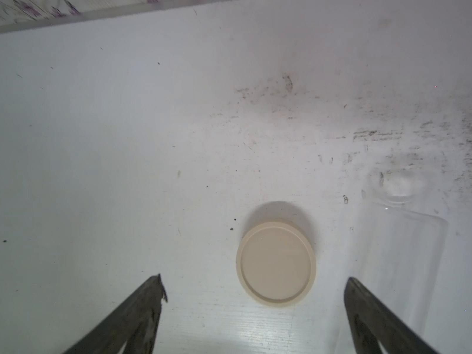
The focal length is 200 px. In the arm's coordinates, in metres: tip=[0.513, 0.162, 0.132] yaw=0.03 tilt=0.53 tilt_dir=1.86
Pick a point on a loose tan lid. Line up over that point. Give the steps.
Loose tan lid: pixel (275, 263)
Going straight down, the gripper lands at: (268, 235)
Gap right in the picture ≈ 0.007 m
Gap up in the picture ≈ -0.027 m
Picture right, in the arm's axes = (cos(yaw), sin(yaw)) = (cos(0.03), sin(0.03)) = (1.000, 0.030)
Picture up, in the arm's axes = (-sin(yaw), cos(yaw)) = (-0.030, 1.000)
Move = gap right × picture right + gap up × picture up = 0.007 × (1.000, 0.030) + (-0.027) × (-0.030, 1.000) = (0.008, -0.027) m
Target = tip + move = (0.513, 0.162) + (0.008, -0.027) = (0.521, 0.135) m
Distance to move = √(0.008² + (-0.027)²) = 0.028 m
Lined up to begin with (within 0.02 m)? 0.028 ≥ 0.02, so no
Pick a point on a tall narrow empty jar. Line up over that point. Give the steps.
Tall narrow empty jar: pixel (401, 245)
Going straight down, the gripper lands at: (268, 235)
Gap right in the picture ≈ 0.131 m
Gap up in the picture ≈ -0.007 m
Picture right, in the arm's axes = (cos(yaw), sin(yaw)) = (cos(0.03), sin(0.03)) = (1.000, 0.030)
Picture up, in the arm's axes = (-sin(yaw), cos(yaw)) = (-0.030, 1.000)
Move = gap right × picture right + gap up × picture up = 0.131 × (1.000, 0.030) + (-0.007) × (-0.030, 1.000) = (0.131, -0.003) m
Target = tip + move = (0.513, 0.162) + (0.131, -0.003) = (0.644, 0.159) m
Distance to move = √(0.131² + (-0.003)²) = 0.131 m
Lined up to begin with (within 0.02 m)? 0.131 ≥ 0.02, so no
